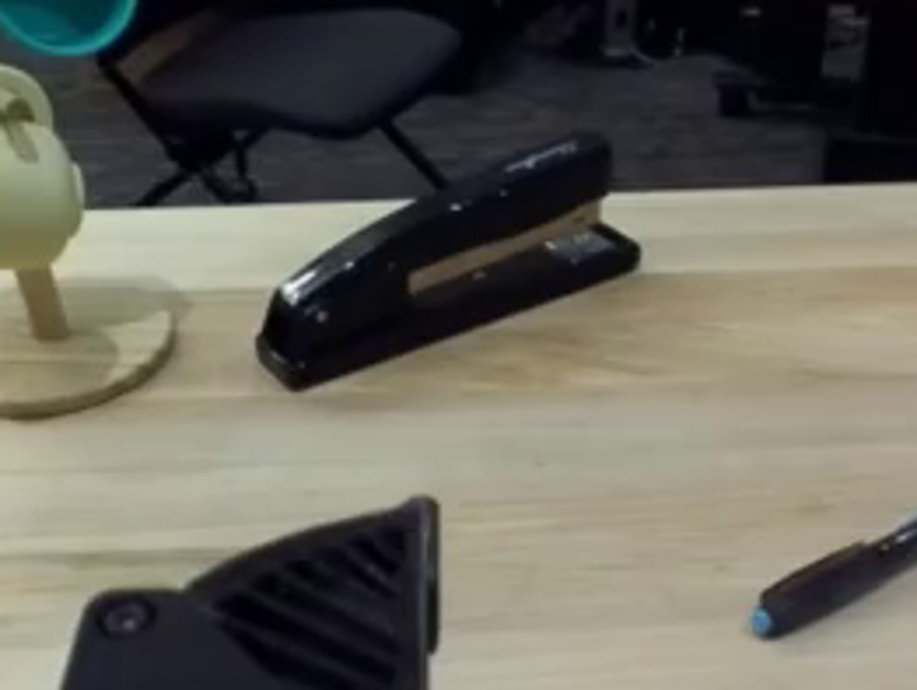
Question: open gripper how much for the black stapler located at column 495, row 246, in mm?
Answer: It's about 58 millimeters across.

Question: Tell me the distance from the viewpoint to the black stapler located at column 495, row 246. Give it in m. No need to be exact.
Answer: Roughly 0.54 meters from the viewpoint.

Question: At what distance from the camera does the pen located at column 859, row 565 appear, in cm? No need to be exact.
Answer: Roughly 40 centimeters.

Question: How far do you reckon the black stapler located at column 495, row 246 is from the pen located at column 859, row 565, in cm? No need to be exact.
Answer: approx 21 centimeters

